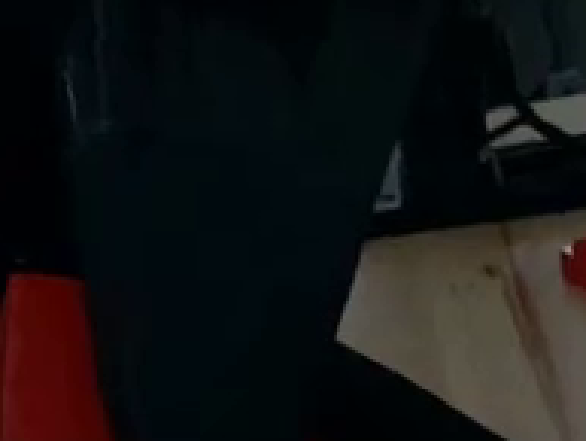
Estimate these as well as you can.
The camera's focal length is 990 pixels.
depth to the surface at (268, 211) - 9.5 cm
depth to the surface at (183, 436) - 7.9 cm
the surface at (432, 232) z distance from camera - 70.9 cm
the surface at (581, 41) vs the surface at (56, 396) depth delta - 326.3 cm
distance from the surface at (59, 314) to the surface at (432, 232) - 62.7 cm
